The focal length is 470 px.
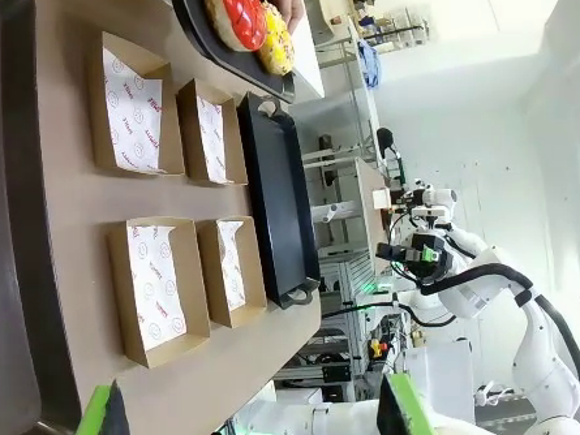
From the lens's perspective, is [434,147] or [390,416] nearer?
[390,416]

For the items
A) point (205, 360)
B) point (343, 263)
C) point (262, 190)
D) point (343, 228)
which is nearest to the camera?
point (205, 360)

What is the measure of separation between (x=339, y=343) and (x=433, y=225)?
5.450ft

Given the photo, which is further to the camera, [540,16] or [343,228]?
[540,16]

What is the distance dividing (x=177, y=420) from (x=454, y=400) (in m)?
2.454

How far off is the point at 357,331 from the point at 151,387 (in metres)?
2.017

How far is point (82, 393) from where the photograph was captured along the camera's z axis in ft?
1.174

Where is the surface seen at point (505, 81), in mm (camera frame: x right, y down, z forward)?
(2106, -1326, 4159)

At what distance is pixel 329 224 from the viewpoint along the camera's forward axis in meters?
3.160

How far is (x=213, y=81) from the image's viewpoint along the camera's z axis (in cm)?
72.8

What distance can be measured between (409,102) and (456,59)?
2.133 ft

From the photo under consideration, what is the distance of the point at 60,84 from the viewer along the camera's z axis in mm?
393

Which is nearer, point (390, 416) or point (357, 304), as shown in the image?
point (390, 416)

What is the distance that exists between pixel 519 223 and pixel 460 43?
1.862m

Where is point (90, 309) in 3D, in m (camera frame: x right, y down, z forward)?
(-0.178, 0.082, 0.391)

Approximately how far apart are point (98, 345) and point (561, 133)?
4202 millimetres

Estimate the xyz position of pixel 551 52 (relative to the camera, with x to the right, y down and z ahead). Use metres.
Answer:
(2.262, -1.414, 3.457)

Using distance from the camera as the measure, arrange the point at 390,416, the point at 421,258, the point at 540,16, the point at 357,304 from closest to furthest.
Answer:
the point at 390,416, the point at 421,258, the point at 357,304, the point at 540,16

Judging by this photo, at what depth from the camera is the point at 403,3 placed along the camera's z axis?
170.33 inches

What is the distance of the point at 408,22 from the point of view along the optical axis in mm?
4349

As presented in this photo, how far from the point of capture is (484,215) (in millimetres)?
4542

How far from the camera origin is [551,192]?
159.99 inches

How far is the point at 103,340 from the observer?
0.398 meters
